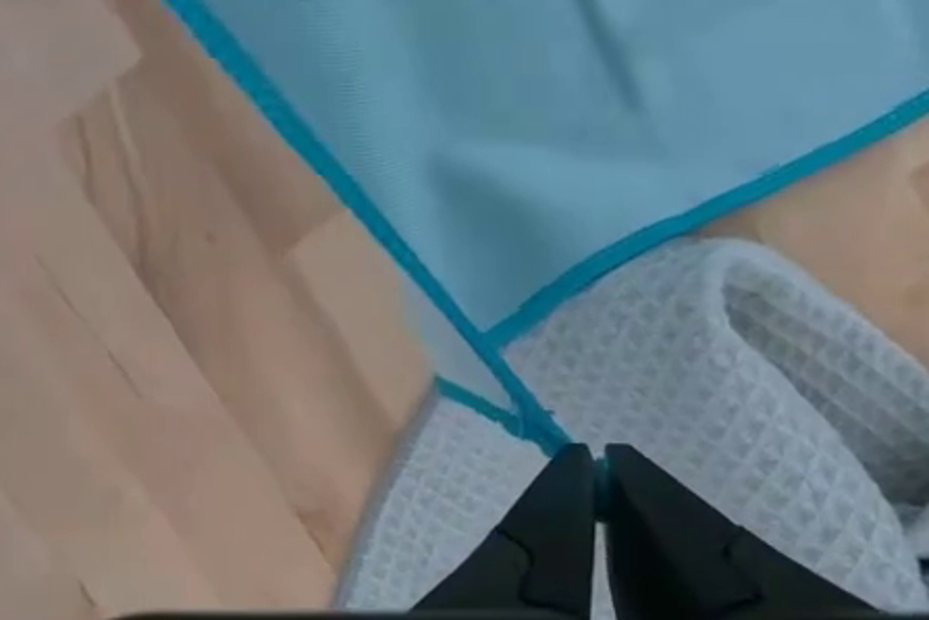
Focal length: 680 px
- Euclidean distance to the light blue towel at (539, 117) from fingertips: 13.7 centimeters
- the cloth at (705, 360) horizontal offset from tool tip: right: 3.3 centimeters
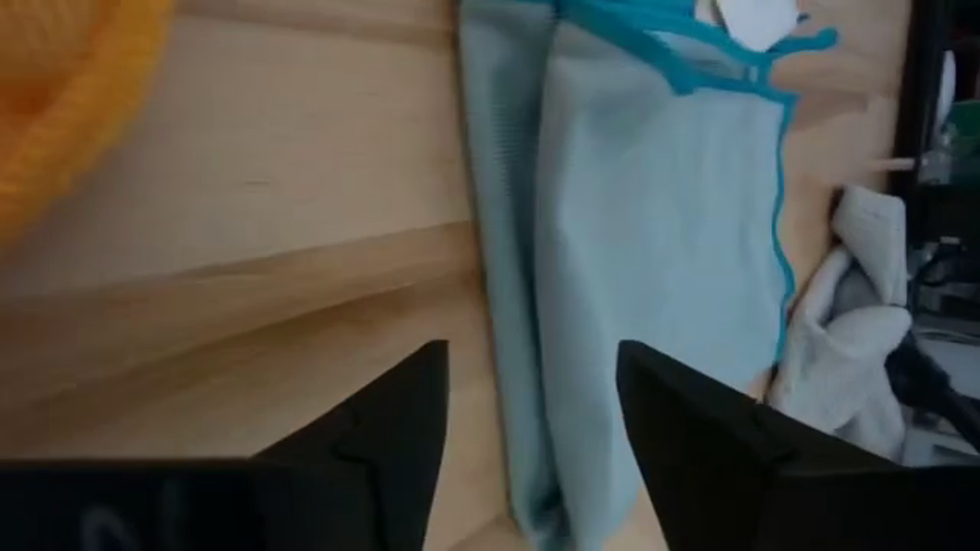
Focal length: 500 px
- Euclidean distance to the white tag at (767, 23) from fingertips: 22.1 centimeters
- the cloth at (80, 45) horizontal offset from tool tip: left: 6.3 centimeters
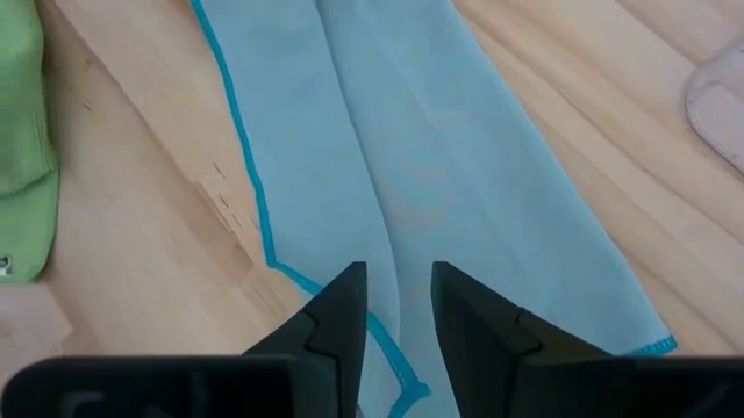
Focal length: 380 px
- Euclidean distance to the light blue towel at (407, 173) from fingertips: 12.3 centimeters
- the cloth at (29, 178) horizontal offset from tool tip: left: 25.7 centimeters
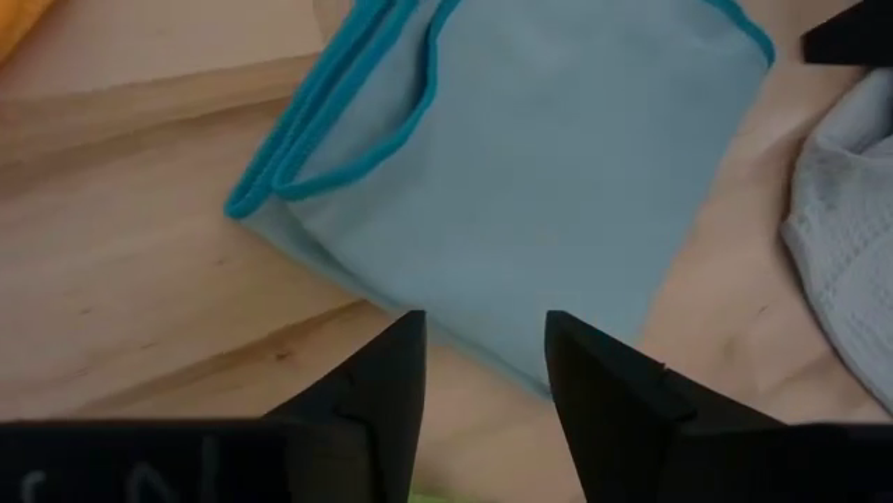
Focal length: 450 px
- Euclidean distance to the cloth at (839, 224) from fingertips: 27.2 centimeters
